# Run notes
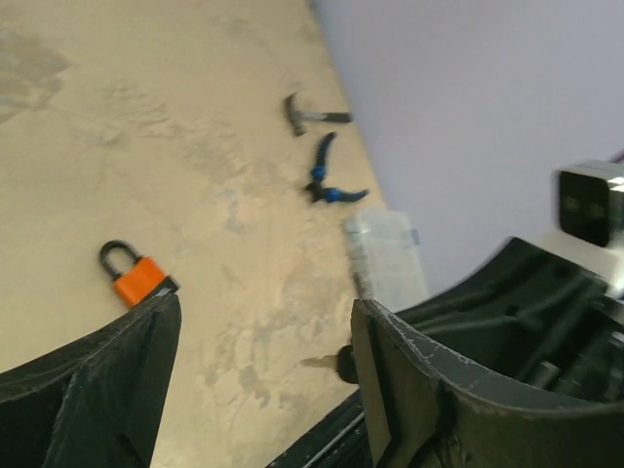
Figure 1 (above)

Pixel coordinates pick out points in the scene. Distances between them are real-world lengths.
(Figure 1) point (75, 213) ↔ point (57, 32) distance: 18.5 centimeters
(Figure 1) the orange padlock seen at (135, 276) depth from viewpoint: 35.1 centimeters
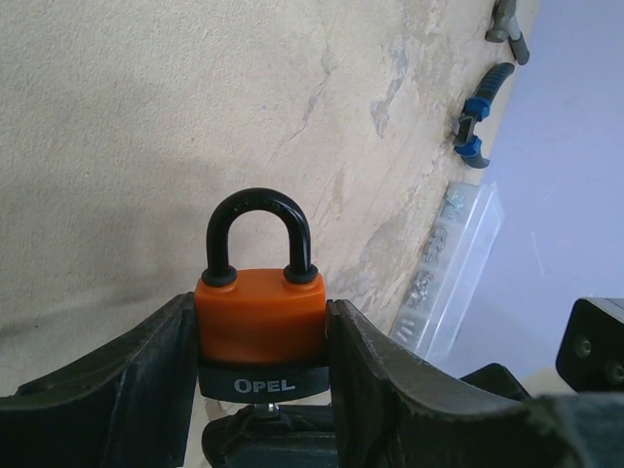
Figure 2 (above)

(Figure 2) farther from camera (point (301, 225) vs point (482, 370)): point (482, 370)
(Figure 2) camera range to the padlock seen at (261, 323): 12.8 centimeters
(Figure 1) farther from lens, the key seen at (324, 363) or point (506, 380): the key seen at (324, 363)
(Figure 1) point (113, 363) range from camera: 8.8 centimeters
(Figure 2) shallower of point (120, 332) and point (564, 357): point (120, 332)
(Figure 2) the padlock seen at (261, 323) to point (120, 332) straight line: 6.9 centimeters
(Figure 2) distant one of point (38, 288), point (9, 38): point (38, 288)
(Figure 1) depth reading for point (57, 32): 38.6 centimeters
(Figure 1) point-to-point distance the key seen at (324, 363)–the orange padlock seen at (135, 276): 26.4 centimeters
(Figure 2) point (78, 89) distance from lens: 11.9 centimeters
